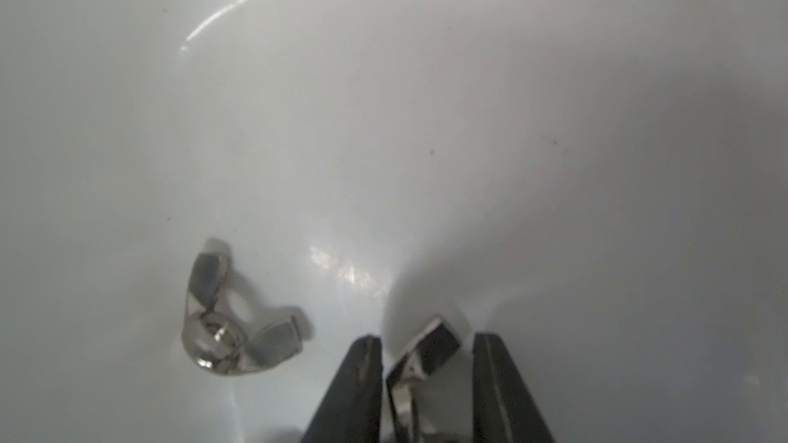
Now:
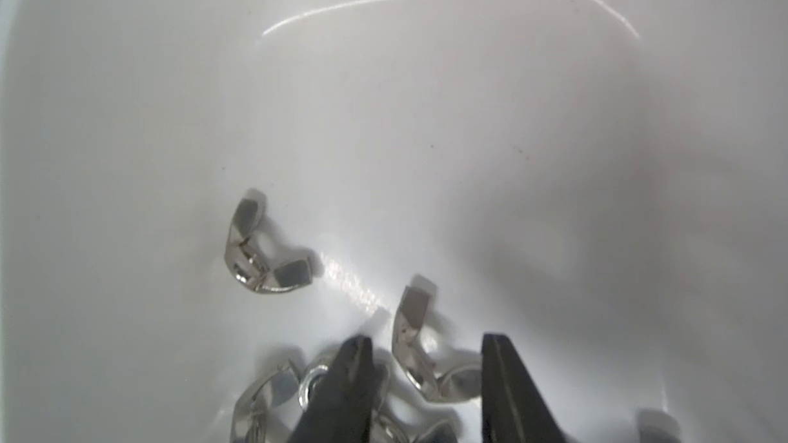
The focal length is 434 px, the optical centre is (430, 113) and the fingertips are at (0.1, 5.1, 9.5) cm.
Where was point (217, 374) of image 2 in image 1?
out of view
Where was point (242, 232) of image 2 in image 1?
[201, 299]
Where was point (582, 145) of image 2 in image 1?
[634, 118]
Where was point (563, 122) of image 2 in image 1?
[605, 91]
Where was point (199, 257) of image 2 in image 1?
[152, 339]
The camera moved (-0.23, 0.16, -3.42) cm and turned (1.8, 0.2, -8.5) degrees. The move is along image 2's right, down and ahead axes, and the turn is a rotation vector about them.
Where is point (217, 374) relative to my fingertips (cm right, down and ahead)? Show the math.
Match in image 1: out of view, so can't triangulate
Depth ≈ 14.1 cm
Right of the camera ≈ -6.9 cm
Down from the camera ≈ 7.9 cm
From the fingertips = (right, down, depth) - fingertips = (-6.9, 7.9, 14.1) - (0.1, 5.1, 9.5) = (-7.0, 2.8, 4.6) cm
Between the fingers? no
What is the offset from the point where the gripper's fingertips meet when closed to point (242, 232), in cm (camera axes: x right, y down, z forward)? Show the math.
Match in image 1: (201, 299)
Lens distortion: small
Without the rotation = (201, 299) rotated by (-1.8, -0.2, 8.5) degrees = (170, 279)
Disparity in x = 170 - 242 = -72 px
Pixels from centre = 170 - 430 = -260 px
Depth = (focal length · move right - pixels from centre · move ahead) / disparity = (434 · (-0.23) - (-260) · (-3.42)) / (-72) = (-99.82 - 889.2) / (-72) = -989.02 / (-72) = 13.7 cm
Right of the camera ≈ -5.9 cm
Down from the camera ≈ 3.5 cm
From the fingertips = (right, down, depth) - fingertips = (-5.9, 3.5, 13.7) - (0.1, 5.1, 9.5) = (-6.0, -1.6, 4.2) cm
Between the fingers? no
